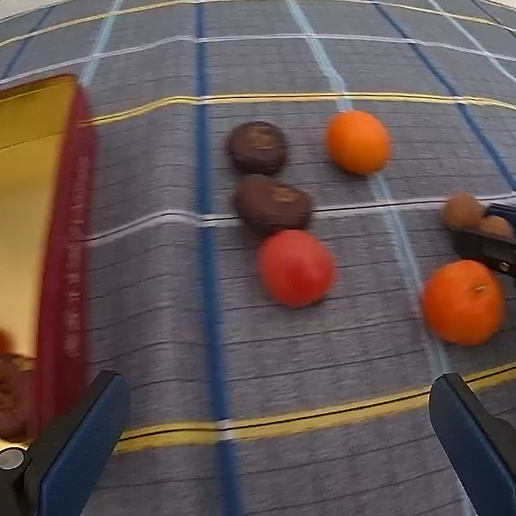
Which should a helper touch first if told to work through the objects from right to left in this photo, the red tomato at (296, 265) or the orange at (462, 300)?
the orange

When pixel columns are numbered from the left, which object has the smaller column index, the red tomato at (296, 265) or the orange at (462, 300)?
the red tomato

